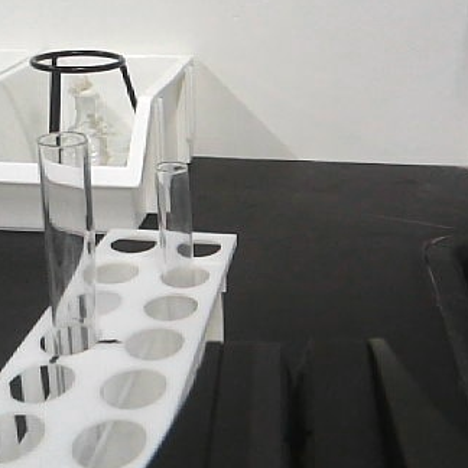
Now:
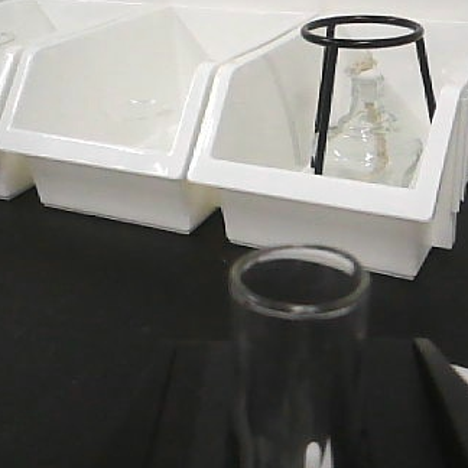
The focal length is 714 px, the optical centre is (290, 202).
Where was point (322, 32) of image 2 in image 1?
[48, 62]
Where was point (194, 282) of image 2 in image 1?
out of view
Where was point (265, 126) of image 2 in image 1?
[6, 137]
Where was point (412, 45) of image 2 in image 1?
[117, 70]
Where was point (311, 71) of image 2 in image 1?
[40, 94]
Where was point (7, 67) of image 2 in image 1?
out of view
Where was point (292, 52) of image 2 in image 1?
[23, 80]
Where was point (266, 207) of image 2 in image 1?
[15, 194]
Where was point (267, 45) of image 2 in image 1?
[2, 74]
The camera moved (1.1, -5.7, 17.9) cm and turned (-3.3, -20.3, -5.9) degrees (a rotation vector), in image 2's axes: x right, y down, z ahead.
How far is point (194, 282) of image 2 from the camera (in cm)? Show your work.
Same point in image 1: out of view, so can't triangulate
Depth by eye ≈ 43.0 cm
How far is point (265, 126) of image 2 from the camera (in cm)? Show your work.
Same point in image 1: (6, 137)
Lens distortion: small
With the camera's turn undone = (6, 137) rotated by (3.3, 20.3, 5.9) degrees = (281, 86)
Shift in y = 86 − 126 = -40 px
Pixels from centre = 86 − 202 = -116 px
Depth = (focal length × move down − pixels from centre × move ahead) / shift = (714 × (-5.7) − (-116) × 17.9) / (-40) = (-4069.8 − (-2076.4)) / (-40) = -1993.4 / (-40) = 49.8 cm
